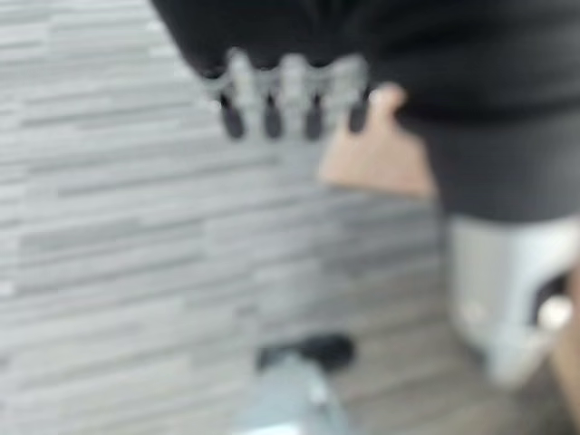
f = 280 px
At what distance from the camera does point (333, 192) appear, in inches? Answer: 26.0 in.
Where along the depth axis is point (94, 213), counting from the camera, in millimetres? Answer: 597 mm.
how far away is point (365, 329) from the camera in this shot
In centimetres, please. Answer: 54.5 cm.
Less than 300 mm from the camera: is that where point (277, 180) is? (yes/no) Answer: No.
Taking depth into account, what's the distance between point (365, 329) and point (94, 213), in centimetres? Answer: 60.3 cm.
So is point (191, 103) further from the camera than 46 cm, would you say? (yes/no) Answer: Yes.
